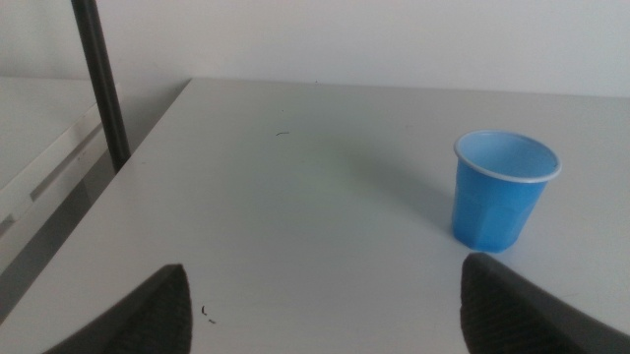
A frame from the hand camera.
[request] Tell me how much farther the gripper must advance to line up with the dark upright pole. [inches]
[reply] 12.7
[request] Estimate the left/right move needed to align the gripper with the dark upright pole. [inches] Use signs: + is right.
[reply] -7.9
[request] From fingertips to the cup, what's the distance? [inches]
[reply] 9.2
